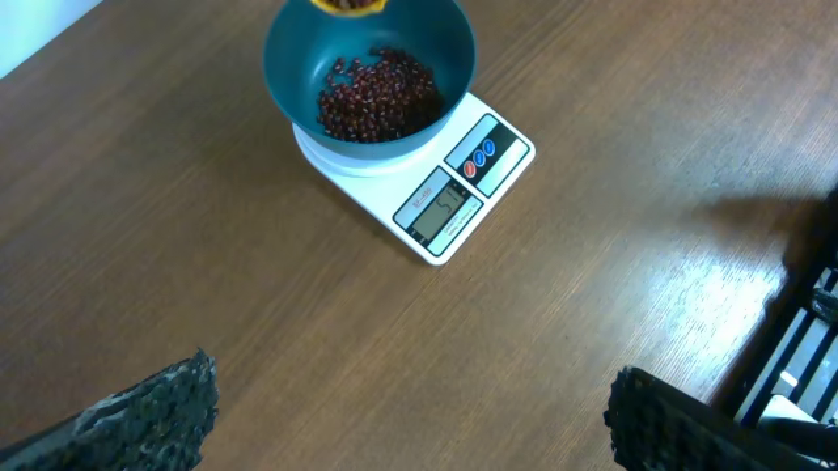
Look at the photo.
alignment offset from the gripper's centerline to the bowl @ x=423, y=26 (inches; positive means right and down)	[+0.1, -2.9]
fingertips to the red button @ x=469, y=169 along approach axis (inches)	12.4
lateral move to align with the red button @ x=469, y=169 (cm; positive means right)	+4.6
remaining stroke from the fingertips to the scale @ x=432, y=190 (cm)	29.9
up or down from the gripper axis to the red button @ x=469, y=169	down
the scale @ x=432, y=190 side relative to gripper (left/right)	right
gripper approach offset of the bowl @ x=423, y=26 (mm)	357
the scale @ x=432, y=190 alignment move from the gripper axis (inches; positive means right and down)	[+0.5, +2.4]
